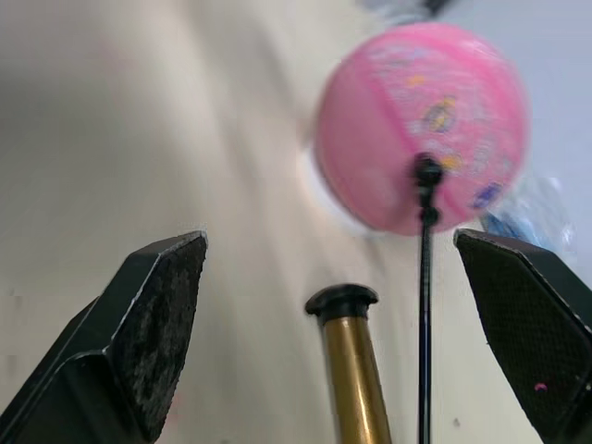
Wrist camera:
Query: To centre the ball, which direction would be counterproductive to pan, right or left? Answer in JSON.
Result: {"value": "left"}
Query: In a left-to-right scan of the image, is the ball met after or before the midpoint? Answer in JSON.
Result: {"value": "after"}
